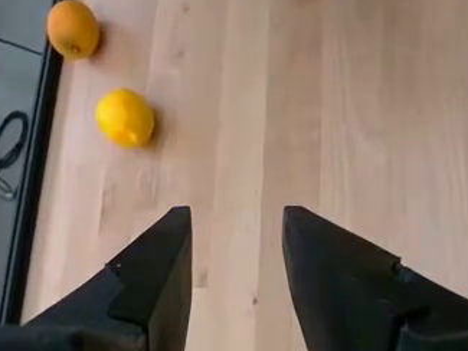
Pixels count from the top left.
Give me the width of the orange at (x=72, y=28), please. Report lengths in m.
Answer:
roughly 0.057 meters
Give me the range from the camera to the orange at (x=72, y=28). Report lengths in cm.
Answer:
roughly 51.8 centimeters
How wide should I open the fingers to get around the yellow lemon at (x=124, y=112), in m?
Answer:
roughly 0.058 meters
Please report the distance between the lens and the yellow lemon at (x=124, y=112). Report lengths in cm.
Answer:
roughly 42.7 centimeters
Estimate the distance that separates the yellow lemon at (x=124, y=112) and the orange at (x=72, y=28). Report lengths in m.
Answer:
roughly 0.155 meters
